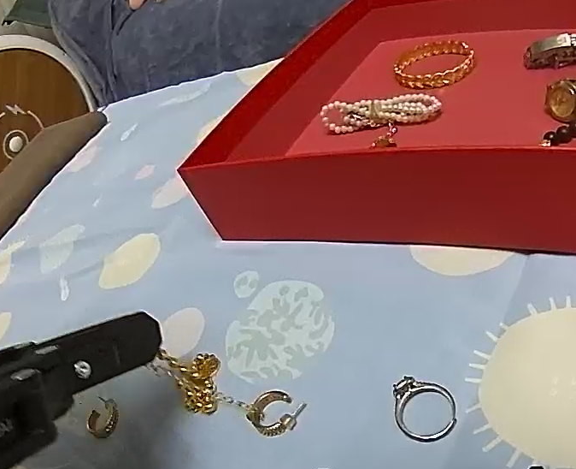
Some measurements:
Query: Quick one: depth of pixel (x=12, y=162) in inches? Tell me briefly.
Result: It's about 23.7 inches away.
Query: Quick one: depth of pixel (x=89, y=92) in inches? Tell me briefly.
Result: It's about 48.4 inches away.
Query: Quick one: depth of pixel (x=247, y=432) in inches? Tell me briefly.
Result: It's about 7.3 inches away.
